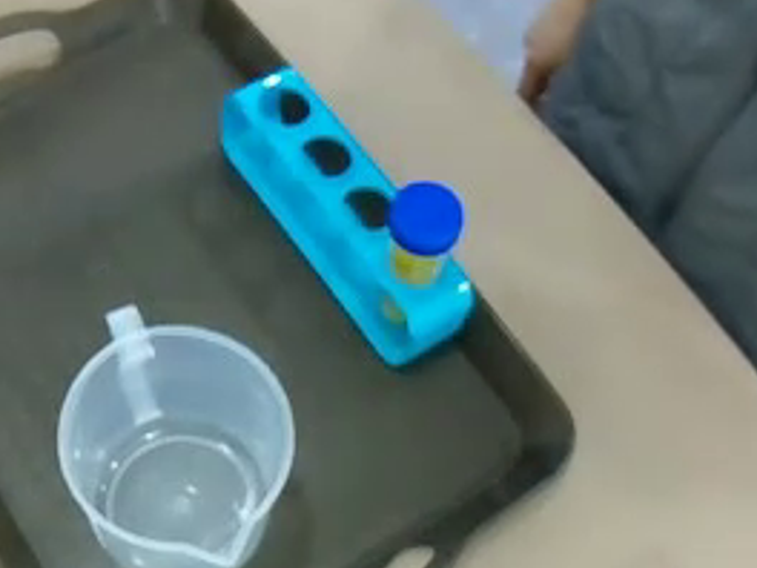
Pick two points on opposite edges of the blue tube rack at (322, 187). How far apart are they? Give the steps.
Actual size: about 17.3 cm
Edges: (247, 86), (443, 340)
Apparent size = sqrt((443 - 247)^2 + (340 - 86)^2) = 321 px
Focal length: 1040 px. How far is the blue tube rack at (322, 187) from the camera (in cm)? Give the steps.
Depth = focal length * actual size / apparent size = 1040 * 17.3 / 321 = 56.0 cm
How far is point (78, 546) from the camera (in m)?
0.514
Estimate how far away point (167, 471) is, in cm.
52.4
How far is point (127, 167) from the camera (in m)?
0.591
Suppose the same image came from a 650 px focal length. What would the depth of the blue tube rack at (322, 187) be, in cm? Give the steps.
Depth = focal length * actual size / apparent size = 650 * 17.3 / 321 = 35.0 cm
